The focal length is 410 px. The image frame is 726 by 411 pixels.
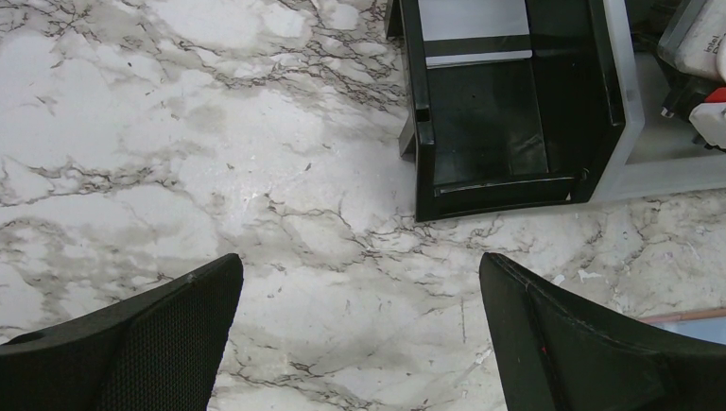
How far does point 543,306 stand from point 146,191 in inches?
11.08

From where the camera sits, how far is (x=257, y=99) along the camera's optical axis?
0.302 metres

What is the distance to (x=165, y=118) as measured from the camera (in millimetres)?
299

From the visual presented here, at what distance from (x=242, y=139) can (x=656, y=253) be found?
0.320 m

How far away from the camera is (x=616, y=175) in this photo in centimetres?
25.4

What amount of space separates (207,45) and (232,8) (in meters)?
0.034

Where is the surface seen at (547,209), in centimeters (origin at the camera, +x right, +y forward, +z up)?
(13.8, 29.9, -0.3)

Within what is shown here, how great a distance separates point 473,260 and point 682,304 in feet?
0.538

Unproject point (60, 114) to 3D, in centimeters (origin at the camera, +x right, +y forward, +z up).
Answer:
(-21.4, 29.8, 6.4)

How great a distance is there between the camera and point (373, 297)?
0.290 meters

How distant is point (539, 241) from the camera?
0.297 m

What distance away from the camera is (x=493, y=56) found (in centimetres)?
30.0

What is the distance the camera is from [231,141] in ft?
0.980

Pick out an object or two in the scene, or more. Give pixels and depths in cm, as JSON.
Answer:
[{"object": "silvery card", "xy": [475, 27], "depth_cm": 30.1}]

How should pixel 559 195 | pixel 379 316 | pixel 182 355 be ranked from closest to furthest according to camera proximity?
pixel 182 355
pixel 559 195
pixel 379 316

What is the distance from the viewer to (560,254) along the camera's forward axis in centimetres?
29.6

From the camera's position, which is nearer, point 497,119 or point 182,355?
point 182,355
